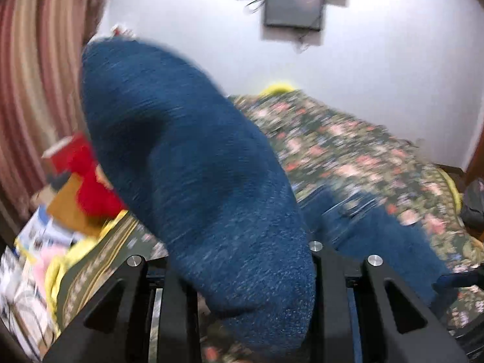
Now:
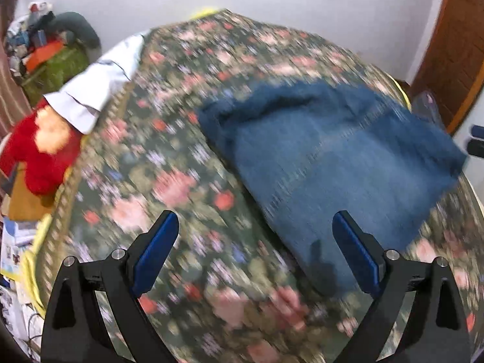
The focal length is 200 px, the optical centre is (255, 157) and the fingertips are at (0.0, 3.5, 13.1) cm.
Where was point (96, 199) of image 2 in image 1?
[147, 251]
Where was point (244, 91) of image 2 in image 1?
[307, 189]
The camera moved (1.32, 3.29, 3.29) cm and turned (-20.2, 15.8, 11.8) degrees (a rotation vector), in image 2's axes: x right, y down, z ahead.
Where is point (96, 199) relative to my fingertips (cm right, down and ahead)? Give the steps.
Same point in image 1: (147, 251)
Lens distortion: too large to triangulate
Depth ~ 20.2 cm
Right of the camera ~ -21.3 cm
Down from the camera ~ 5.6 cm
From the fingertips = (right, down, depth) - fingertips = (-21.3, 5.6, 20.2) - (0.0, 3.5, 13.1) = (-21.3, 2.1, 7.1) cm
Is that point where the fingertips would close? no
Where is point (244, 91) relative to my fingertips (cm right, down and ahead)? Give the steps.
Same point in image 1: (307, 189)
Lens distortion: too large to triangulate
Depth ~ 34.3 cm
Right of the camera ~ -1.9 cm
Down from the camera ~ -11.8 cm
From the fingertips = (right, down, depth) - fingertips = (-1.9, -11.8, 34.3) - (0.0, 3.5, 13.1) = (-1.9, -15.3, 21.2) cm
Is that point where the fingertips would close? no
